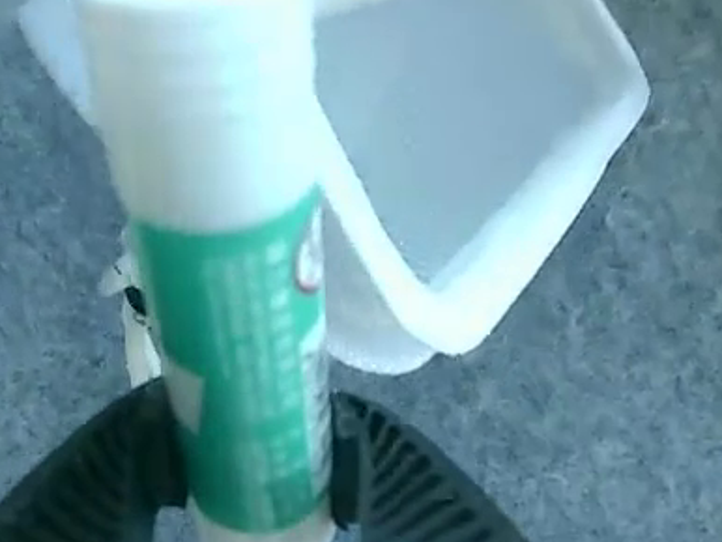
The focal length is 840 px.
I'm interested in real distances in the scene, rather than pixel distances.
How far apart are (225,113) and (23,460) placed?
24.9 cm

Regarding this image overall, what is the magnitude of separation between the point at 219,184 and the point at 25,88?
0.256 metres

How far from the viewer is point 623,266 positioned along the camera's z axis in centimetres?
30.7

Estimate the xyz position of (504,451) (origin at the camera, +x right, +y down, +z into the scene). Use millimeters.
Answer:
(49, 62, 298)

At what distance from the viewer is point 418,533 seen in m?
0.097

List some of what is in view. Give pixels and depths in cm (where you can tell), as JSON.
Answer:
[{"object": "glue stick", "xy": [216, 283], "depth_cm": 9.1}, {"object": "pouch", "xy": [468, 77]}]

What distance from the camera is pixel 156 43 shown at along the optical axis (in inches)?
2.98

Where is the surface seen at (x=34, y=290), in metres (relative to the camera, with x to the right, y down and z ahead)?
(-0.118, 0.007, 0.298)

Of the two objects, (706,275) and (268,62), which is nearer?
(268,62)

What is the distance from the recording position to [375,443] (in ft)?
0.378

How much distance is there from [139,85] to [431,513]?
5.9cm

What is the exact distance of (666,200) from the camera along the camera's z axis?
311mm

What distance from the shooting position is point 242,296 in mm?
92

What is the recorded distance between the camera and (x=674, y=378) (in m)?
0.304

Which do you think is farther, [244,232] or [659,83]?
[659,83]

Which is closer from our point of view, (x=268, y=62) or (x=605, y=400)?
(x=268, y=62)

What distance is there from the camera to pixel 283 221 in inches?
3.55

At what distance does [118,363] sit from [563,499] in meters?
0.162
